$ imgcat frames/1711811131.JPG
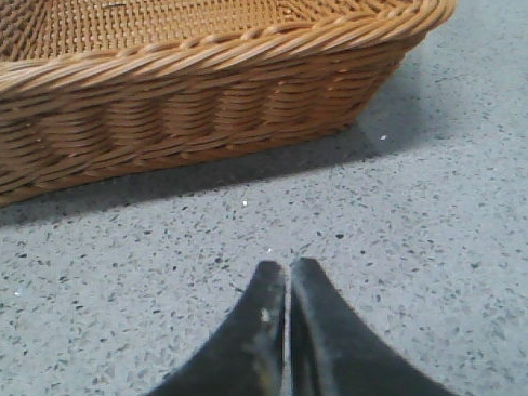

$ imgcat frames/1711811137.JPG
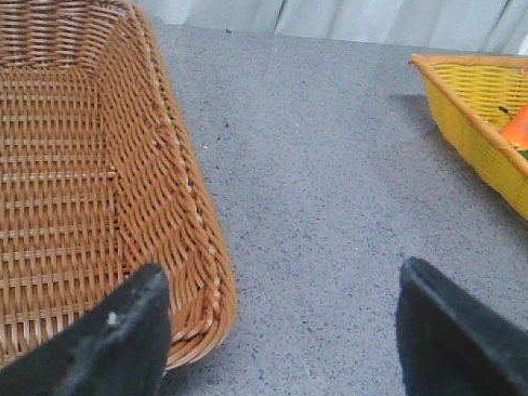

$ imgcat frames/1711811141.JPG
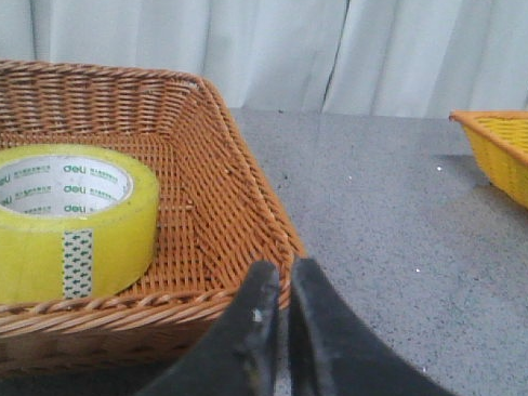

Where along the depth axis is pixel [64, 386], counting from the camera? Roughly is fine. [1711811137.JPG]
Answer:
roughly 7cm
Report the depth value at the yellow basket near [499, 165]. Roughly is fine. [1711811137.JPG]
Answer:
roughly 44cm
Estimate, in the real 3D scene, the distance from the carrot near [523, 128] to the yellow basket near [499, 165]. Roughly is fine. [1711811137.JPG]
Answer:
roughly 10cm
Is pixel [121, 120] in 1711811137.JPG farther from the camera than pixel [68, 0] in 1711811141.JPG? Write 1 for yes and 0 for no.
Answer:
0
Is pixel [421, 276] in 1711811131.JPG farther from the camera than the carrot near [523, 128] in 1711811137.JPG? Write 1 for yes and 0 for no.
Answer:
0
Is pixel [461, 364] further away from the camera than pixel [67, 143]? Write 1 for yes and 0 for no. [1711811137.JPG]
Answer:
0
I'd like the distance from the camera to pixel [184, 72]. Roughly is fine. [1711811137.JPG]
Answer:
roughly 51cm
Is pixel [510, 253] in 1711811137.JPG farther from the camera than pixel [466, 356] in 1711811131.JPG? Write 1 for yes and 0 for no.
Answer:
1
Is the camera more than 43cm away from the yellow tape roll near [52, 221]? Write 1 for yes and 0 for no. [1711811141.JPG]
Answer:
0
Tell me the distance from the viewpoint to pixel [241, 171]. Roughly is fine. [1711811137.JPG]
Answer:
roughly 43cm
